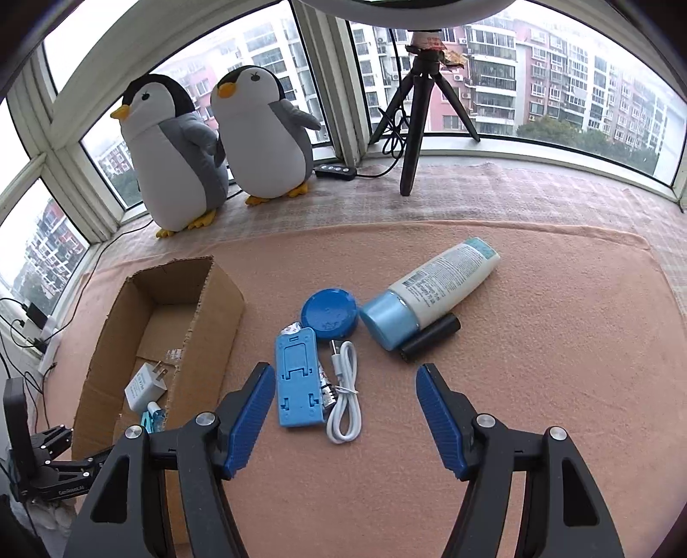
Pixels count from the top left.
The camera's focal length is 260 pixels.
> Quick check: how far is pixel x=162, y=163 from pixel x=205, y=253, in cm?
17.4 cm
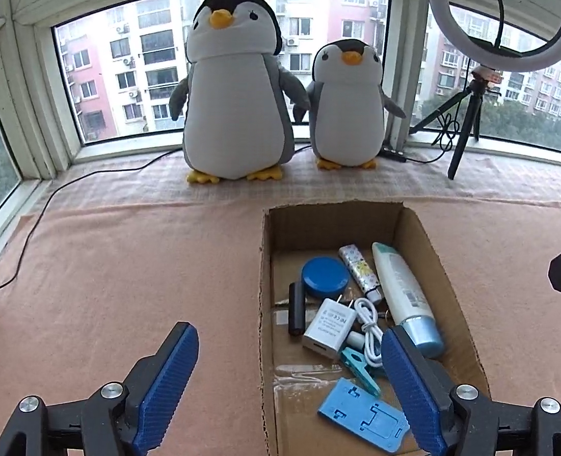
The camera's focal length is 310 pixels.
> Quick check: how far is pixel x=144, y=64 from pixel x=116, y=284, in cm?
40.8 cm
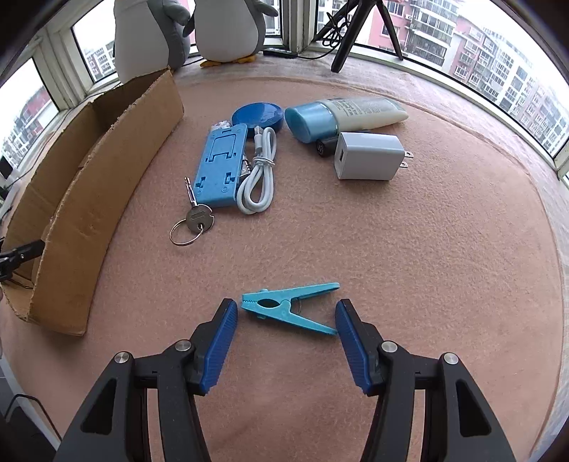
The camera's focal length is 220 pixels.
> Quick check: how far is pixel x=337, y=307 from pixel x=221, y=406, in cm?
9.0 cm
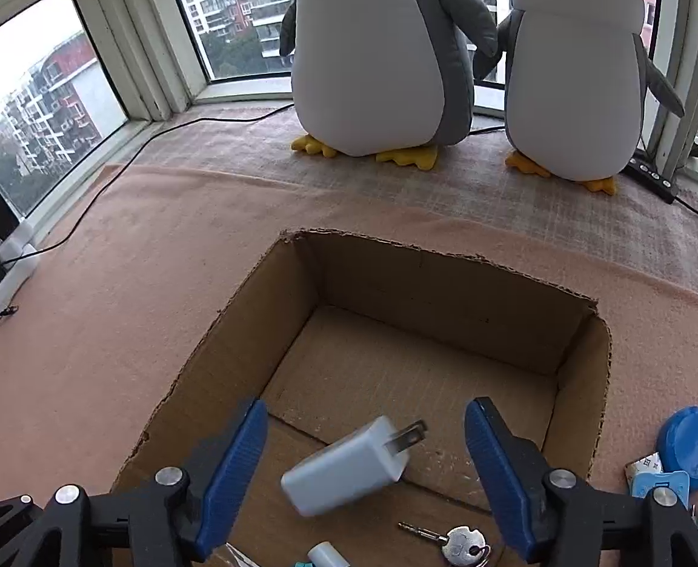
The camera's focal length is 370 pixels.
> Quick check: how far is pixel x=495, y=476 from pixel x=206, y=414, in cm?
14.5 cm
